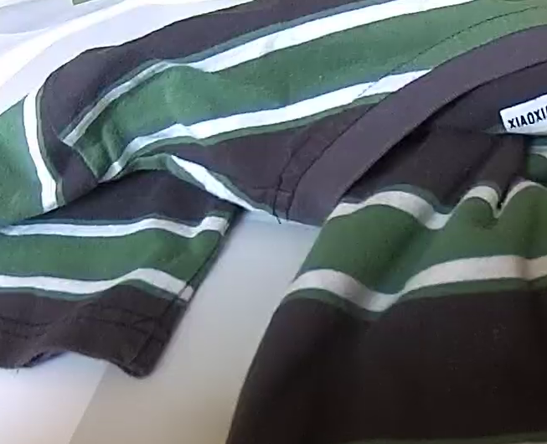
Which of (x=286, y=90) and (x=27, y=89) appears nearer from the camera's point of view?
(x=286, y=90)

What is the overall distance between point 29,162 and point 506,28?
199 mm

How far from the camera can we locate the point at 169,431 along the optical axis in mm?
187

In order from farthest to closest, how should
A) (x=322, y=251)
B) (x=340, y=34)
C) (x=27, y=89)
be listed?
(x=27, y=89) → (x=340, y=34) → (x=322, y=251)

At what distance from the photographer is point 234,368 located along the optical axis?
0.199 metres

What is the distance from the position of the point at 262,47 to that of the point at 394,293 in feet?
0.358

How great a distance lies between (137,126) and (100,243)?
0.049 m

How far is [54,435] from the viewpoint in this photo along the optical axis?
0.195m

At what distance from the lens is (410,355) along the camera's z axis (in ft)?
0.547

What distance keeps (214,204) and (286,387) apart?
0.342 feet

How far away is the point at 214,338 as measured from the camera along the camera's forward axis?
0.209 meters

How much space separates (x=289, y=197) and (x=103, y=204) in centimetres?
8.7

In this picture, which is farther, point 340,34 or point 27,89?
point 27,89

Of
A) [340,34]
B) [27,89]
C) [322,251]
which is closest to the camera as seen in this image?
[322,251]

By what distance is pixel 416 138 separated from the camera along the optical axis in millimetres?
225

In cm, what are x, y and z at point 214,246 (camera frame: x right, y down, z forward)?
(-2.2, 0.9, 23.8)

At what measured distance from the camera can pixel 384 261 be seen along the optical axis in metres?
0.195

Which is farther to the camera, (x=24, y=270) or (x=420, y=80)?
(x=24, y=270)

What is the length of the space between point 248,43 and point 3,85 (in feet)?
0.705

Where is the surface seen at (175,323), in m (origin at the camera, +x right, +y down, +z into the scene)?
(-0.035, 0.035, 0.217)

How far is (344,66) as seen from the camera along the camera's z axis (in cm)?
22.9

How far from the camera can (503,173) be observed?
0.688 ft

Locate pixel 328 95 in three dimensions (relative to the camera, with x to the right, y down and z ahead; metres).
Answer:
(0.019, -0.047, 0.231)
